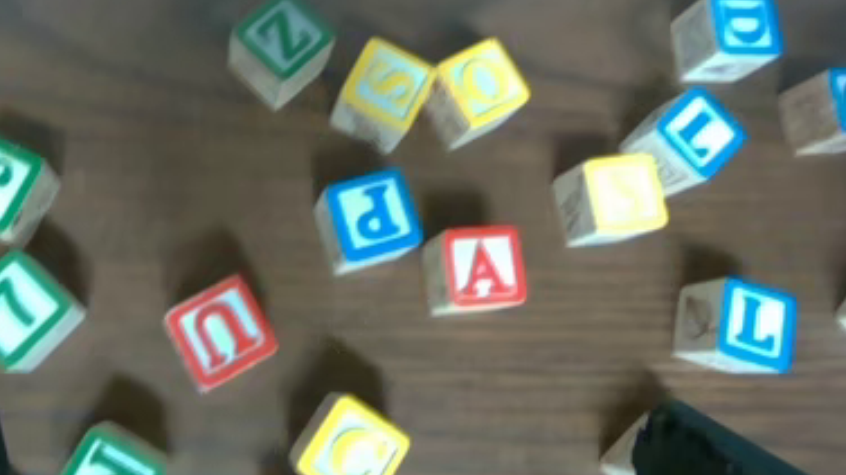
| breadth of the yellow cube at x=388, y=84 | 1.2 inches |
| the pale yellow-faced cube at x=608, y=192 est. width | 1.6 inches |
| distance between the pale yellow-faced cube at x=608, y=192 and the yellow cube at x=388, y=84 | 3.8 inches |
